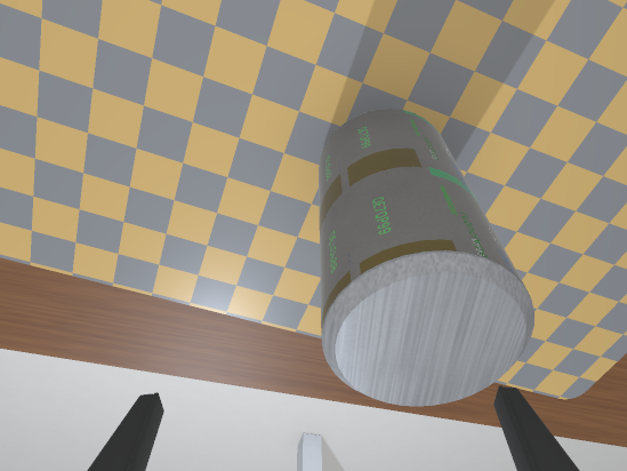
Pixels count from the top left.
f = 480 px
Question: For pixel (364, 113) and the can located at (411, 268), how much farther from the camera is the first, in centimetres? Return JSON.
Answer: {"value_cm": 9.3}

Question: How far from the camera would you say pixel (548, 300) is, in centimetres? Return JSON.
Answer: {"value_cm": 29.7}

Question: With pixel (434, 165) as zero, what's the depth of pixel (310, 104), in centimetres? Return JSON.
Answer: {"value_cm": 5.0}

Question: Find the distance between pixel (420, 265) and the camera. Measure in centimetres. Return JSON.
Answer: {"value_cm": 13.0}

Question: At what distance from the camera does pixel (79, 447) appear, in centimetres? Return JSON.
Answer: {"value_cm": 196.8}

